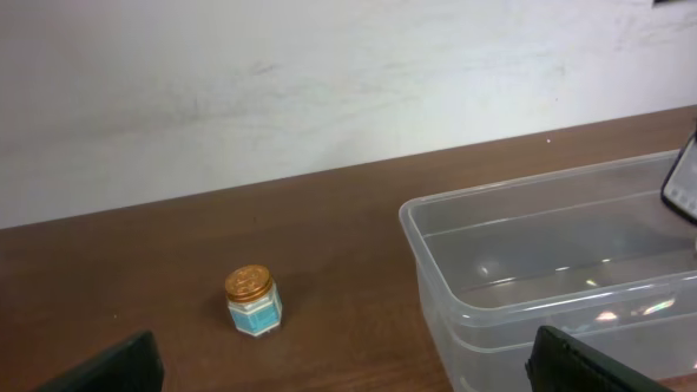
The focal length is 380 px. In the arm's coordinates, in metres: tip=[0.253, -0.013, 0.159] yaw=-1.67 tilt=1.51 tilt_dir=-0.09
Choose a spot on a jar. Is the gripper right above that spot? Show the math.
Jar: at (255, 305)
Going straight down, the gripper lands: below the image
Offset right in the image ≈ -0.096 m
Offset up in the image ≈ 0.170 m
Image right, in the arm's axes = (cos(yaw), sin(yaw)) = (cos(-1.67), sin(-1.67)) = (-0.099, -0.995)
Image up, in the arm's axes = (-sin(yaw), cos(yaw)) = (0.995, -0.099)
Move = offset right · image right + offset up · image up = -0.096 · (-0.099, -0.995) + 0.170 · (0.995, -0.099) = (0.179, 0.079) m
New position = tip + move = (0.253, -0.013) + (0.179, 0.079) = (0.432, 0.066) m
Distance to move = √(0.179² + 0.079²) = 0.196 m
Lined up (within 0.02 m)? 0.196 ≥ 0.02, so no
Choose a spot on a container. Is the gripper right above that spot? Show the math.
Container: at (558, 249)
Going straight down, the gripper lands: below the image
Offset right in the image ≈ 0.168 m
Offset up in the image ≈ 0.214 m
Image right, in the arm's axes = (cos(yaw), sin(yaw)) = (cos(-1.67), sin(-1.67)) = (-0.099, -0.995)
Image up, in the arm's axes = (-sin(yaw), cos(yaw)) = (0.995, -0.099)
Move = offset right · image right + offset up · image up = 0.168 · (-0.099, -0.995) + 0.214 · (0.995, -0.099) = (0.196, -0.188) m
New position = tip + move = (0.253, -0.013) + (0.196, -0.188) = (0.449, -0.201) m
Distance to move = √(0.196² + (-0.188)²) = 0.272 m
Lined up (within 0.02 m)? 0.272 ≥ 0.02, so no
